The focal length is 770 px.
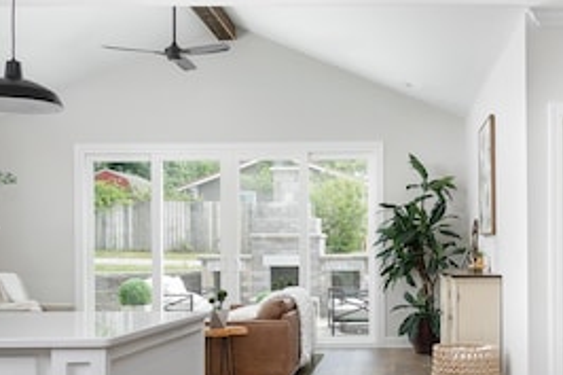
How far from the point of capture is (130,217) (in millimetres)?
9400

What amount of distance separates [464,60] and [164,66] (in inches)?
164

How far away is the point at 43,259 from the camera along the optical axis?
9.46 meters

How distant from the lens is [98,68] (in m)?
9.37

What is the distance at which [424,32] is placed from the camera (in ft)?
19.7

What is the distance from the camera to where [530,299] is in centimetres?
454

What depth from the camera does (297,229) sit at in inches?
356

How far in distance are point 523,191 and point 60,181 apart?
6.26 m

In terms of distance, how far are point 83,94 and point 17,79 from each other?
543 cm

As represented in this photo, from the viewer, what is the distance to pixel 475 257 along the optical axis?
717cm

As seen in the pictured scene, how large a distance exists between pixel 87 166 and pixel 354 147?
10.1 ft

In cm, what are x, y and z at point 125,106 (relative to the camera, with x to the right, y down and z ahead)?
(-174, -91, 943)

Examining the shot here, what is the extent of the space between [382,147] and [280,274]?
6.20 ft

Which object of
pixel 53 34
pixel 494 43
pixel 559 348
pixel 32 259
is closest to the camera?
pixel 559 348

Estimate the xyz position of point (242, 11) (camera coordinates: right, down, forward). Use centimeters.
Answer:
(-36, -178, 823)

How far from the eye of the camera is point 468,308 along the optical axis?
5.79 m

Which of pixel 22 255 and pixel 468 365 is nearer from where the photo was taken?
pixel 468 365

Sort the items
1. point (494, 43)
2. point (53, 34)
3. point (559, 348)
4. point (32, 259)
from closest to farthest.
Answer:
1. point (559, 348)
2. point (494, 43)
3. point (53, 34)
4. point (32, 259)

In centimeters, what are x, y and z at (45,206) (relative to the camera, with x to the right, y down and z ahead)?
(-266, 24, 948)

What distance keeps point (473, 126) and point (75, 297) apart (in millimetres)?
4930

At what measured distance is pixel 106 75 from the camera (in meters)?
9.48

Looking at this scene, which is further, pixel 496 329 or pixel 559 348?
pixel 496 329

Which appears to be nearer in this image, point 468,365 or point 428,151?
point 468,365
